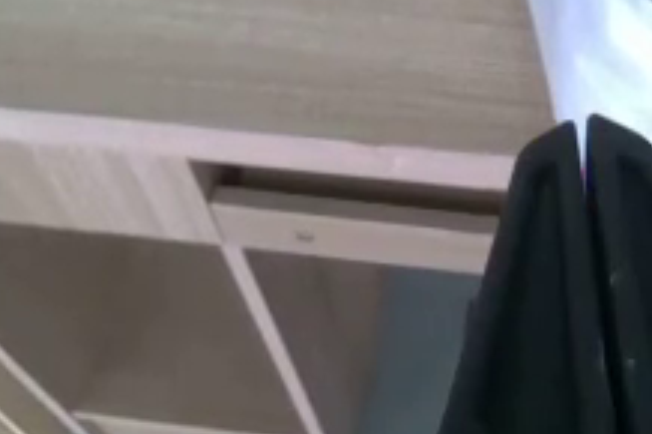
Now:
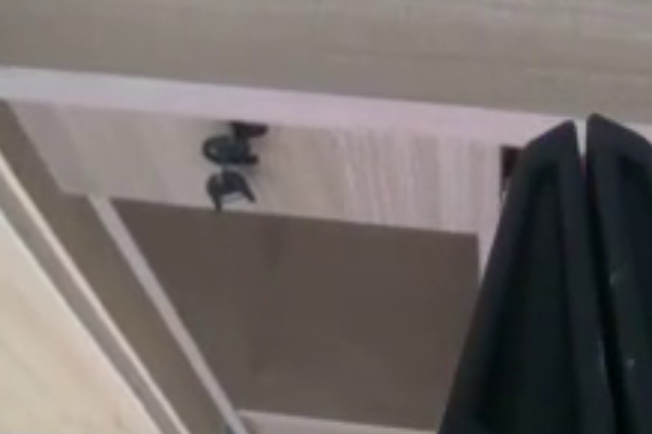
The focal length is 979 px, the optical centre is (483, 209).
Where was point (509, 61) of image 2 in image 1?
[176, 72]
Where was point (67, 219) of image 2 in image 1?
out of view
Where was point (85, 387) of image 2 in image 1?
out of view
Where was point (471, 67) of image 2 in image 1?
[136, 78]
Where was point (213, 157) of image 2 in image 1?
out of view
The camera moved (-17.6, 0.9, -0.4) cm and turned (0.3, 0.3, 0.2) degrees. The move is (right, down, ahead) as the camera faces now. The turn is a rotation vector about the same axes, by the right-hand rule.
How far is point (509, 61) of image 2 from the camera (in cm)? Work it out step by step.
Match in image 1: (176, 72)
Lens distortion: small
With the camera's turn undone = (176, 72) rotated by (-0.3, -0.3, -0.2) degrees = (170, 78)
Shift in x = 170 - 509 = -339 px
Pixels from centre = 170 - 483 = -313 px
Depth = (focal length * move right - pixels from centre * move ahead) / shift = (979 * (-17.6) - (-313) * (-0.4)) / (-339) = (-17230.4 - 125.2) / (-339) = -17355.6 / (-339) = 51.2 cm
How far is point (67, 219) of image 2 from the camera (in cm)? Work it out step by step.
Match in image 1: out of view, so can't triangulate
Depth: about 68.5 cm
